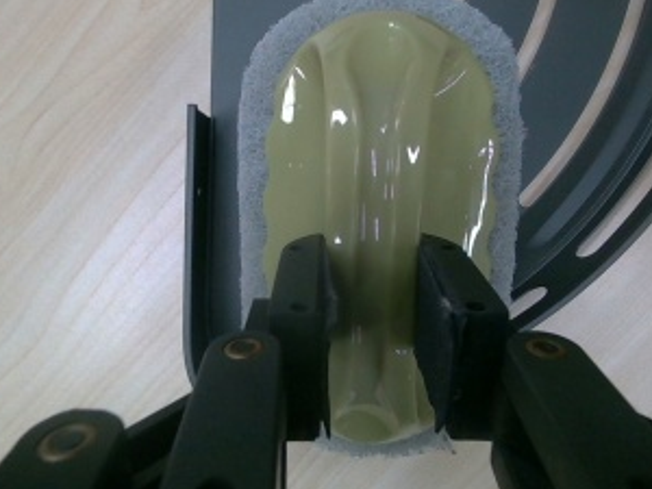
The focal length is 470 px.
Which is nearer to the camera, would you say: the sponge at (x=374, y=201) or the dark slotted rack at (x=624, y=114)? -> Closer: the sponge
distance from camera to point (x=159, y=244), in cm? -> I'd say 21.9 cm.
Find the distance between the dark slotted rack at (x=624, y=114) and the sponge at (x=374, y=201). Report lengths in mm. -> It's about 179 mm.
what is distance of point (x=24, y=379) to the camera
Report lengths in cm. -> That's 22.6 cm.
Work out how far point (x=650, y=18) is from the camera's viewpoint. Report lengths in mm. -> Its depth is about 210 mm.
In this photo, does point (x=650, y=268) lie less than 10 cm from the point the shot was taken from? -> No.
